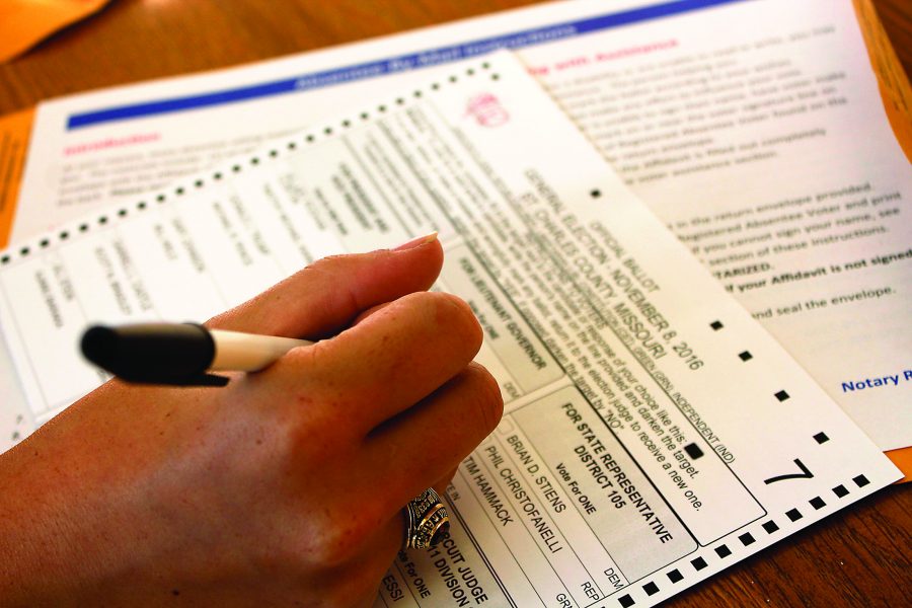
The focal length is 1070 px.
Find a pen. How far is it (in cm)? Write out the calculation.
Pixel: (179, 352)
Edge pixels: (82, 352), (311, 344)
Apparent span = sqrt((311 - 82)^2 + (352 - 344)^2) = 229 px
Real span ≈ 5.6 cm
Depth = focal length * real span / apparent span = 1070 * 5.6 / 229 = 26.2 cm
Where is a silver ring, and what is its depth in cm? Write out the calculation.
Pixel: (426, 521)
Edge pixels: (420, 548), (432, 487)
Apparent span = sqrt((432 - 420)^2 + (548 - 487)^2) = 62 px
Real span ≈ 2.0 cm
Depth = focal length * real span / apparent span = 1070 * 2.0 / 62 = 34.5 cm
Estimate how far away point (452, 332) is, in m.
0.333
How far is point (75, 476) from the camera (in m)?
0.331
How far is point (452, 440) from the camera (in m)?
0.331
